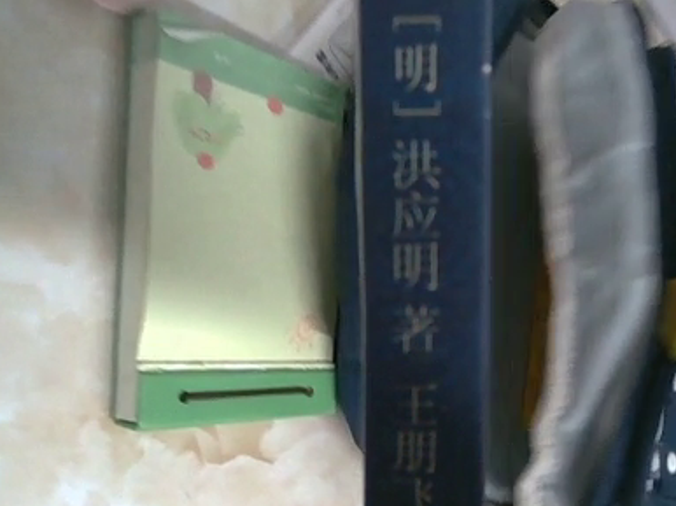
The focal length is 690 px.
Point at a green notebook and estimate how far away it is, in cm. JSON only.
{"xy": [228, 235], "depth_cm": 26.5}
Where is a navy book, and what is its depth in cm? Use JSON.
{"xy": [421, 235], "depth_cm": 5.2}
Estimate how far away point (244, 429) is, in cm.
28.3
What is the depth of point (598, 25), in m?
0.293
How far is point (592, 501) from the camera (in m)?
0.290
